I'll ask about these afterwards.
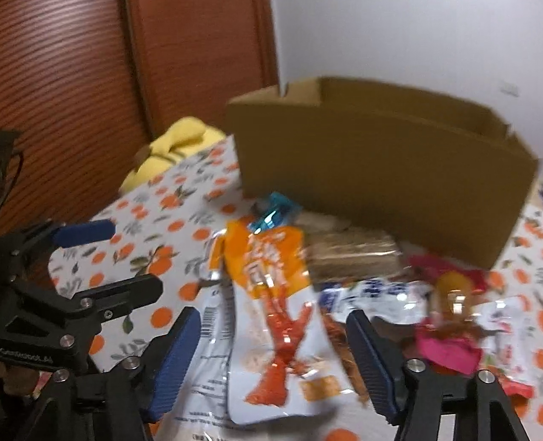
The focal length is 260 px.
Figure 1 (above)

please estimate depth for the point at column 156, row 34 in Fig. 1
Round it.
67 cm.
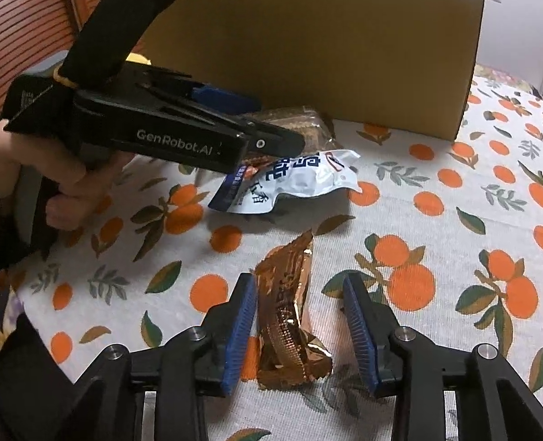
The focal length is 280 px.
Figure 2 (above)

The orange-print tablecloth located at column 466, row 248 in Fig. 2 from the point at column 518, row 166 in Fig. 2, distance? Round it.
11 cm.
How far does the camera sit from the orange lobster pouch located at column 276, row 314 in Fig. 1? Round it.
16 cm.
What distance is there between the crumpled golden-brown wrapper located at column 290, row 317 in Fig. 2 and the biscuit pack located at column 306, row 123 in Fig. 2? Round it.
12 cm.
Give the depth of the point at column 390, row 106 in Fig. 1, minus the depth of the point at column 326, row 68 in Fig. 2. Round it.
18 cm.
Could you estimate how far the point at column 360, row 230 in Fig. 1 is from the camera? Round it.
24 cm.
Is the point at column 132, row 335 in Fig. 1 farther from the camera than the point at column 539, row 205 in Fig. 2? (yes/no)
Yes.
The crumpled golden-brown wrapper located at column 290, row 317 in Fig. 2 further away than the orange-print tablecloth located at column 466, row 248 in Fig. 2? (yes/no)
No.
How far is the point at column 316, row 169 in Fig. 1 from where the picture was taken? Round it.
25 cm.
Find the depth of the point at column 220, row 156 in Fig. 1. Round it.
46 cm.
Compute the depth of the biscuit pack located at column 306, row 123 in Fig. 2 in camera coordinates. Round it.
18 cm.
